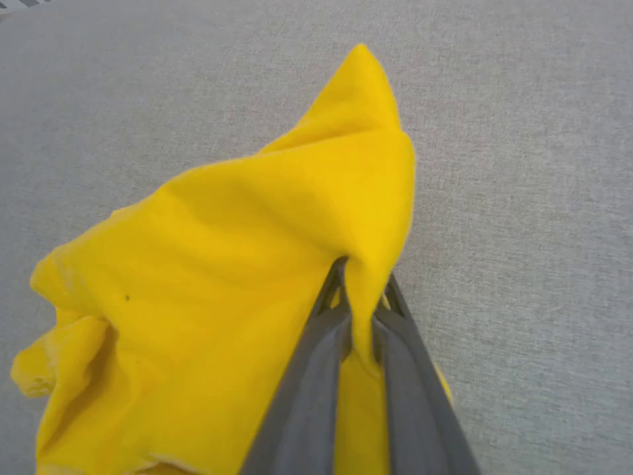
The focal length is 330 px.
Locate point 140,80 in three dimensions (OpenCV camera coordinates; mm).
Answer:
(-141, -126, 273)

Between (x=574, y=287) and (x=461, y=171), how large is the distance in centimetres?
7.8

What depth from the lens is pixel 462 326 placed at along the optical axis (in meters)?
0.143

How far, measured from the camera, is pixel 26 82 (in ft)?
1.082

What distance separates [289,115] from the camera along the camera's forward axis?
0.706ft

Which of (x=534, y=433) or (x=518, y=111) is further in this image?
(x=518, y=111)

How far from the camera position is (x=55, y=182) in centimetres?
25.1

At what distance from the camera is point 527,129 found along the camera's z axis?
0.169 meters

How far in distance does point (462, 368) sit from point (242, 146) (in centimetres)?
17.8

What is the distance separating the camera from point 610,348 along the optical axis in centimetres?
12.4

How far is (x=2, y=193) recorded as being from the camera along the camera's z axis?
0.267m

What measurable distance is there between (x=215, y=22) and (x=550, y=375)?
0.345 m

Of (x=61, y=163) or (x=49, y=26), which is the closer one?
(x=61, y=163)

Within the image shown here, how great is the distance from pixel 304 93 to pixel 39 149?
0.220 meters

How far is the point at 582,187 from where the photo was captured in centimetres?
15.0

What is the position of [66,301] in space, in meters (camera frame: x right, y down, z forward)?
(-0.114, 0.029, 0.157)

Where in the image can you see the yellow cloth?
[236,264]

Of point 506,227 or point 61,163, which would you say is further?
point 61,163
